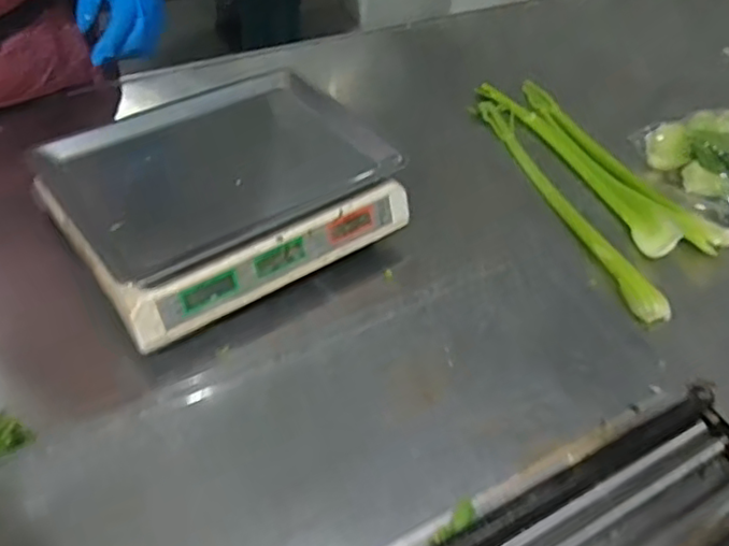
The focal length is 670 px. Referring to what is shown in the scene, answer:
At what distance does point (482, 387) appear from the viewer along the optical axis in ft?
1.540

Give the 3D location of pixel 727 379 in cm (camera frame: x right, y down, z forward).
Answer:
(37.5, 11.0, 69.1)

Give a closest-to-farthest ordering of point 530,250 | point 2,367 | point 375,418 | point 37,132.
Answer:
point 375,418
point 2,367
point 530,250
point 37,132

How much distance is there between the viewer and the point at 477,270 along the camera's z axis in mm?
541

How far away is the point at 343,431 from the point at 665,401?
0.748ft

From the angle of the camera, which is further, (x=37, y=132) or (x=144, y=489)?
(x=37, y=132)

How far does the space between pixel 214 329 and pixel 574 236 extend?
1.471 feet

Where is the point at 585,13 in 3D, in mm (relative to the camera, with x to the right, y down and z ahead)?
(424, -499, 1285)

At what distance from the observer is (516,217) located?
2.842 ft

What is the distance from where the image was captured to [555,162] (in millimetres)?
933

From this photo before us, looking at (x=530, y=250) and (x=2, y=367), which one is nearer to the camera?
(x=2, y=367)

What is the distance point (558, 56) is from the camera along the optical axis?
4.431 feet

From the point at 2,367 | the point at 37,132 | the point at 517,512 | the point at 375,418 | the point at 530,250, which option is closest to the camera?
the point at 517,512

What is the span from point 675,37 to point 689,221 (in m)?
0.581

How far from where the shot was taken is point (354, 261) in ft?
2.591

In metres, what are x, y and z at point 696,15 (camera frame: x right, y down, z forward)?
(0.582, -0.452, 1.176)

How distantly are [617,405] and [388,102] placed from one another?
62.1 cm

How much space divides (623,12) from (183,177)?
3.106 feet

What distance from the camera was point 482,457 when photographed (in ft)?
1.420

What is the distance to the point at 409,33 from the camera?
111.9cm

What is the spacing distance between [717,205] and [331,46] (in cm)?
61.7

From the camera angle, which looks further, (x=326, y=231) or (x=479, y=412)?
(x=326, y=231)

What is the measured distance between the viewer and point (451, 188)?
87.4 centimetres
